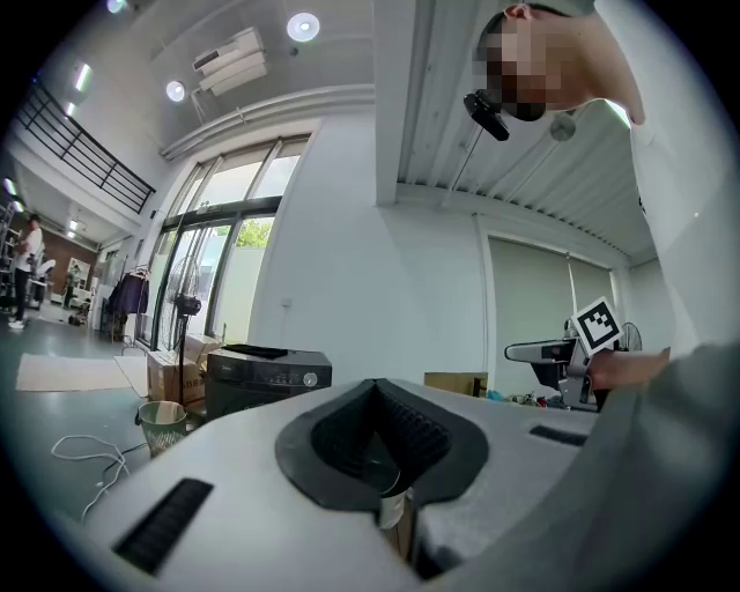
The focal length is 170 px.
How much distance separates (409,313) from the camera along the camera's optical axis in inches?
62.31

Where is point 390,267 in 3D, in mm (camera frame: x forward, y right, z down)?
(1676, 179, -248)

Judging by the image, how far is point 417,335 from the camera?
154.0cm

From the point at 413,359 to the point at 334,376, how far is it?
0.72 meters

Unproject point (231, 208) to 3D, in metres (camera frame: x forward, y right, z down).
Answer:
(2.214, -2.262, -1.369)

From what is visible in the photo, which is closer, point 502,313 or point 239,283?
point 502,313

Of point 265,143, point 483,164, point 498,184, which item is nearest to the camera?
point 483,164

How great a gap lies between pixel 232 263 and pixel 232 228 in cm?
57.4

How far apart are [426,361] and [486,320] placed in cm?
73.9

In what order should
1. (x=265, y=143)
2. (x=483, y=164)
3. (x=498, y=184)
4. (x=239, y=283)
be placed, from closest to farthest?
(x=483, y=164)
(x=498, y=184)
(x=239, y=283)
(x=265, y=143)

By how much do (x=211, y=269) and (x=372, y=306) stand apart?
2.56 meters

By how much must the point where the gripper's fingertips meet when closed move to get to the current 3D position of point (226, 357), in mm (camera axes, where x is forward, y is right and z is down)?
(521, -669, 241)

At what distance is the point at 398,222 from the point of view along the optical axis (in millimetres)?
1785

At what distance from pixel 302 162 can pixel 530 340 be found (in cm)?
376.3

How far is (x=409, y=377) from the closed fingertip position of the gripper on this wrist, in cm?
155.6

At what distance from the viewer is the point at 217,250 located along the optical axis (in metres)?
2.18

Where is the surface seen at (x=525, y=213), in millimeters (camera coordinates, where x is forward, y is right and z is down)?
(1706, 1986, -1035)

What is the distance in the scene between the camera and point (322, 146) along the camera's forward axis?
7.108 ft

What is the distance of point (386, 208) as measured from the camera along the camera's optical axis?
1826mm

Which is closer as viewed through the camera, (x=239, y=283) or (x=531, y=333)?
(x=531, y=333)

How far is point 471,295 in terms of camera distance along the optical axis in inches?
64.17

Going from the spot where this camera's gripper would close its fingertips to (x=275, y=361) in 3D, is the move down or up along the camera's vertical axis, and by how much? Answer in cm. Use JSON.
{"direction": "down", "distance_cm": 27.1}

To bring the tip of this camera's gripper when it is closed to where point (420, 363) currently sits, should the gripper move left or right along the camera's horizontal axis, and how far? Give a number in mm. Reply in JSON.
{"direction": "right", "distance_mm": 430}

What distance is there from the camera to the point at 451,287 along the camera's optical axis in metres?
1.64

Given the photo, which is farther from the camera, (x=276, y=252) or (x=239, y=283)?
(x=239, y=283)

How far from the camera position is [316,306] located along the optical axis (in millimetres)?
1603

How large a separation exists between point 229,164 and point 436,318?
507.3 centimetres
